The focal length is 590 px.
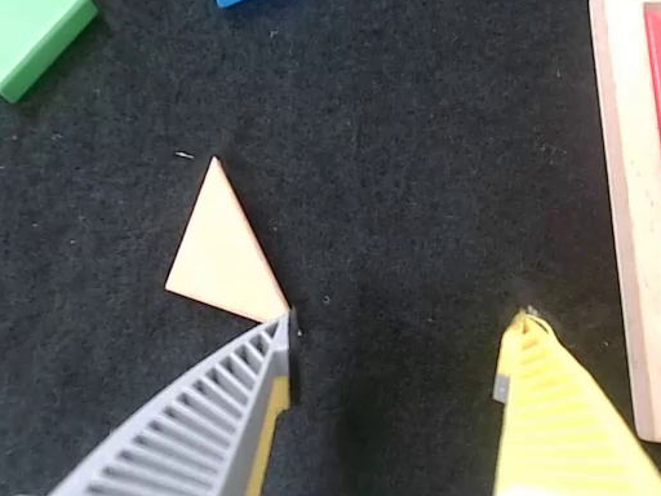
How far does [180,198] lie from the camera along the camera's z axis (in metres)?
0.15

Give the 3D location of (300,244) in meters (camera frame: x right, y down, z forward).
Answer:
(-0.008, -0.001, 0.149)

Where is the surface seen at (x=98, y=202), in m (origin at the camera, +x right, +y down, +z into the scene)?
(-0.060, -0.012, 0.152)

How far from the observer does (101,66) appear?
160mm

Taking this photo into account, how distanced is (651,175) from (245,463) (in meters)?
0.12

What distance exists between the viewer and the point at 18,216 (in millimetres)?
152

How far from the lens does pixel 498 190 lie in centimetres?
15.1

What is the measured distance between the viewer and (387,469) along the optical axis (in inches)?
5.46

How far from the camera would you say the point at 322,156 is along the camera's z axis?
154mm

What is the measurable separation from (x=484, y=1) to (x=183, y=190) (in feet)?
0.32

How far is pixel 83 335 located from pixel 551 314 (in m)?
0.12

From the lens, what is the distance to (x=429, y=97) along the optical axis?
0.16 m

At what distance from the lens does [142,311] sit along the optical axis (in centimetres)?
14.7

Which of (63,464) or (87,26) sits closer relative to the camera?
(63,464)

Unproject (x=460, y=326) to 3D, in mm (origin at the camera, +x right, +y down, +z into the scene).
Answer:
(32, 19, 145)

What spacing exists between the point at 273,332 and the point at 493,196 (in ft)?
0.23

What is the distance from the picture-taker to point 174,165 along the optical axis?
0.15 m

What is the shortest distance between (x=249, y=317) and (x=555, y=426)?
0.238 ft

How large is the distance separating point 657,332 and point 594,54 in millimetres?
74
